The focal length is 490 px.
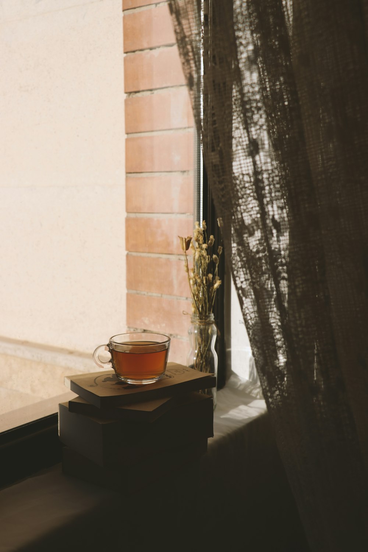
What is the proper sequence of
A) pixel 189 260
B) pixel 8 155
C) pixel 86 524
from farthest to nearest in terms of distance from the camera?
1. pixel 189 260
2. pixel 8 155
3. pixel 86 524

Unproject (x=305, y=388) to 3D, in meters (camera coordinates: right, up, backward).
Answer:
(0.18, -0.17, -0.73)

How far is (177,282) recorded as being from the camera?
122 centimetres

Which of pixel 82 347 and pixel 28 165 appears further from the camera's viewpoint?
pixel 82 347

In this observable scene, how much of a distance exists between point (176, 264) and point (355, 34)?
66cm

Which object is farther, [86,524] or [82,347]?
[82,347]

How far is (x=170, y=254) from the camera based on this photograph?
1.21 meters

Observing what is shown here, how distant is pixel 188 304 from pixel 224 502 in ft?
1.50

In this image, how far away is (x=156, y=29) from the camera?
1153 millimetres

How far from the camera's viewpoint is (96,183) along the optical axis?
1.13m

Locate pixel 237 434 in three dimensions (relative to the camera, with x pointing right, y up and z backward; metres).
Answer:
(0.12, -0.34, -1.04)

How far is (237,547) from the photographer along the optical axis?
3.35ft

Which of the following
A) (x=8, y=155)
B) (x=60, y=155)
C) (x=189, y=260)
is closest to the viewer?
(x=8, y=155)

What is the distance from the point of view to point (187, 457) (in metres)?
0.85

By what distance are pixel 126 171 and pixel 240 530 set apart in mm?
853

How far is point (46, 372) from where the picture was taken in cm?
102

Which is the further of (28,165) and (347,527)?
(28,165)

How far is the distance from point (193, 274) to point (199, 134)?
465mm

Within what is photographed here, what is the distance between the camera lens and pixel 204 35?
707 millimetres

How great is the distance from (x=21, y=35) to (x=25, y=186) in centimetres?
27

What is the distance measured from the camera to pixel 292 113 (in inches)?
27.3

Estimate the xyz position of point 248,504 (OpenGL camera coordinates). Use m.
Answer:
(0.14, -0.50, -1.07)

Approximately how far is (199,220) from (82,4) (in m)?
0.54
